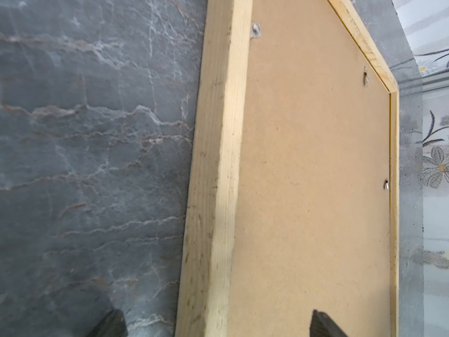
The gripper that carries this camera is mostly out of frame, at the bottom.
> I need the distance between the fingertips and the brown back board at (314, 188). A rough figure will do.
around 14 cm
